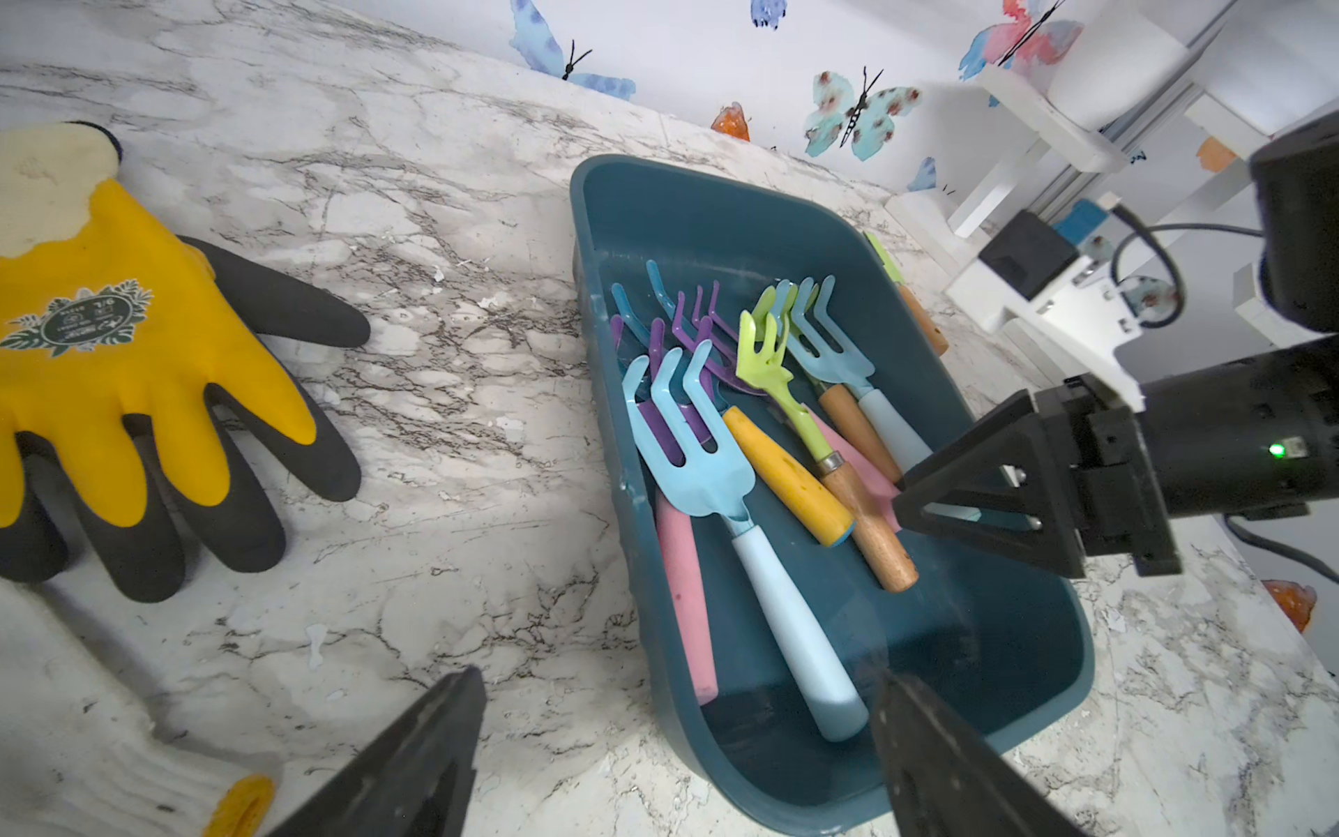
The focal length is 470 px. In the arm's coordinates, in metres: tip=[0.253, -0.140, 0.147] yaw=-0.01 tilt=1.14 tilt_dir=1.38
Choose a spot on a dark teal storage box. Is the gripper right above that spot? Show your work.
Dark teal storage box: at (987, 629)
Going straight down, the gripper lands at: (557, 746)
Gap right in the picture ≈ 0.249 m
Gap up in the picture ≈ 0.061 m
Picture right, in the arm's axes = (cos(yaw), sin(yaw)) = (cos(-0.01), sin(-0.01)) = (1.000, -0.010)
Picture up, in the arm's axes = (-sin(yaw), cos(yaw)) = (0.010, 1.000)
Move = gap right × picture right + gap up × picture up = 0.249 × (1.000, -0.010) + 0.061 × (0.010, 1.000) = (0.250, 0.059) m
Goal = tip + move = (0.253, -0.140) + (0.250, 0.059) = (0.503, -0.081) m
Distance to move = √(0.250² + 0.059²) = 0.257 m
Lined up (within 0.02 m)? 0.257 ≥ 0.02, so no
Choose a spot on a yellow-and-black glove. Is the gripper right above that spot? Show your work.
Yellow-and-black glove: at (132, 309)
Going straight down, the gripper lands at: (557, 746)
Gap right in the picture ≈ -0.205 m
Gap up in the picture ≈ 0.141 m
Picture right, in the arm's axes = (cos(yaw), sin(yaw)) = (cos(-0.01), sin(-0.01)) = (1.000, -0.010)
Picture up, in the arm's axes = (-sin(yaw), cos(yaw)) = (0.010, 1.000)
Move = gap right × picture right + gap up × picture up = -0.205 × (1.000, -0.010) + 0.141 × (0.010, 1.000) = (-0.204, 0.143) m
Goal = tip + move = (0.253, -0.140) + (-0.204, 0.143) = (0.049, 0.003) m
Distance to move = √((-0.204)² + 0.143²) = 0.249 m
Lined up (within 0.02 m)? 0.249 ≥ 0.02, so no
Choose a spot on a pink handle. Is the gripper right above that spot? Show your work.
Pink handle: at (671, 521)
Going straight down, the gripper lands at: (557, 746)
Gap right in the picture ≈ 0.041 m
Gap up in the picture ≈ 0.092 m
Picture right, in the arm's axes = (cos(yaw), sin(yaw)) = (cos(-0.01), sin(-0.01)) = (1.000, -0.010)
Picture up, in the arm's axes = (-sin(yaw), cos(yaw)) = (0.010, 1.000)
Move = gap right × picture right + gap up × picture up = 0.041 × (1.000, -0.010) + 0.092 × (0.010, 1.000) = (0.042, 0.092) m
Goal = tip + move = (0.253, -0.140) + (0.042, 0.092) = (0.295, -0.048) m
Distance to move = √(0.042² + 0.092²) = 0.101 m
Lined up (within 0.02 m)? 0.101 ≥ 0.02, so no
